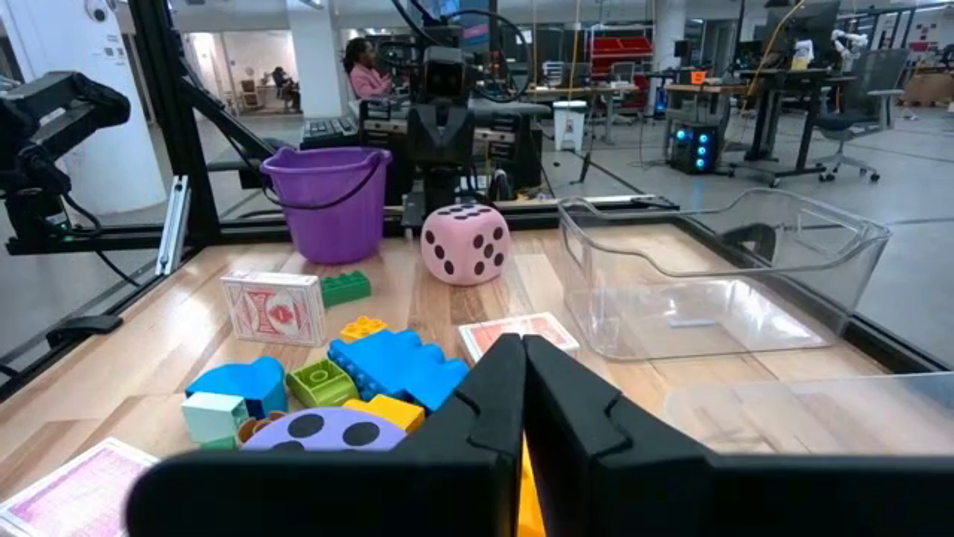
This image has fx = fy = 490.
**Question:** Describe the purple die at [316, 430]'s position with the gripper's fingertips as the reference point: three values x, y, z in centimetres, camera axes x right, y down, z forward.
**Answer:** [-8.8, 5.7, 12.2]

